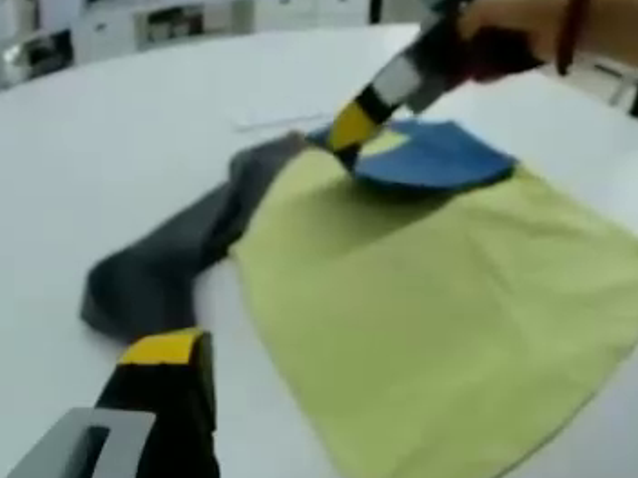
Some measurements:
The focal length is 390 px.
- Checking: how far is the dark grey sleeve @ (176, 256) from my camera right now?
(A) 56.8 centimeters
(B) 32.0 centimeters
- (B) 32.0 centimeters
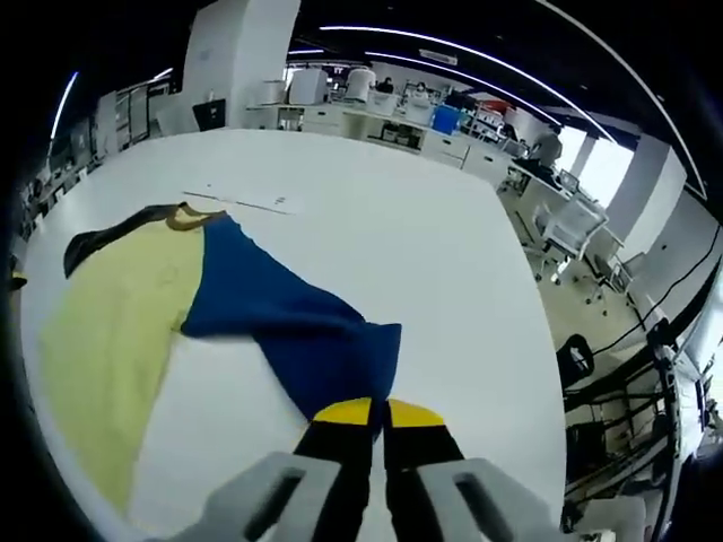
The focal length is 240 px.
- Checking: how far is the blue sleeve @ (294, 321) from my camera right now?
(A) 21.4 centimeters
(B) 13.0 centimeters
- (A) 21.4 centimeters
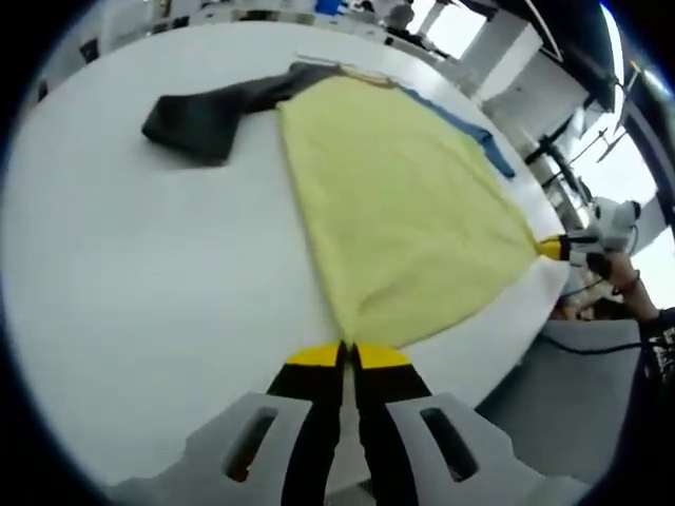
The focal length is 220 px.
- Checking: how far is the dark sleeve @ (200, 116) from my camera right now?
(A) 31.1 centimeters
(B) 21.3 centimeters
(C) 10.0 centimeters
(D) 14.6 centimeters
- (D) 14.6 centimeters
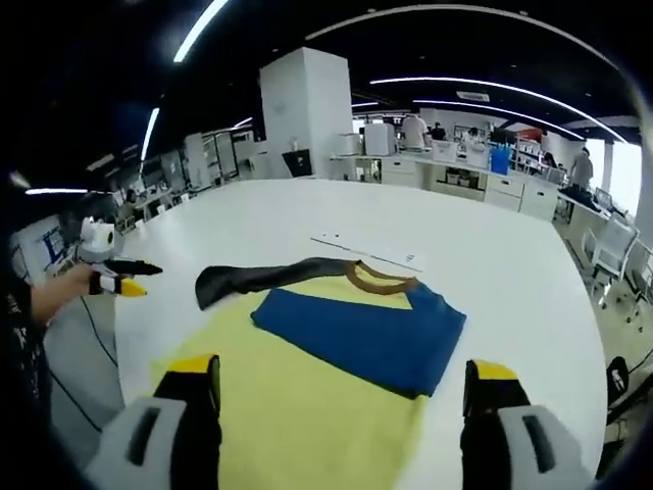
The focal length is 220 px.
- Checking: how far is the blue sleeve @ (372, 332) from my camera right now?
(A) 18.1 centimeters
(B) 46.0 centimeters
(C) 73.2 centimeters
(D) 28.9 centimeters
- (D) 28.9 centimeters
